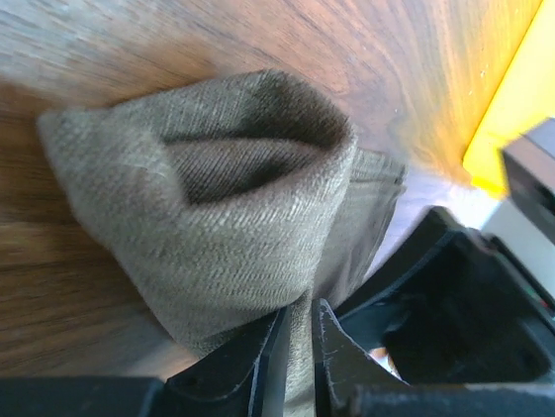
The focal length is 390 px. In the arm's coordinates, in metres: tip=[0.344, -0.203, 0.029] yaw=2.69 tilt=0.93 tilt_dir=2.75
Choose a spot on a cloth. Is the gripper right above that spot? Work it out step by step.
Cloth: at (223, 185)
Where the gripper would land: (259, 278)
Error right in the picture ≈ -0.019 m
Error up in the picture ≈ 0.065 m
Picture right, in the arm's axes = (cos(yaw), sin(yaw)) = (cos(2.69), sin(2.69)) = (-0.900, 0.436)
Picture up, in the arm's axes = (-sin(yaw), cos(yaw)) = (-0.436, -0.900)
Move = error right · picture right + error up · picture up = -0.019 · (-0.900, 0.436) + 0.065 · (-0.436, -0.900) = (-0.011, -0.067) m
Target = tip + move = (0.344, -0.203) + (-0.011, -0.067) = (0.333, -0.270) m
Length of the move = √((-0.011)² + (-0.067)²) = 0.068 m
Lined up (within 0.02 m)? 0.068 ≥ 0.02, so no
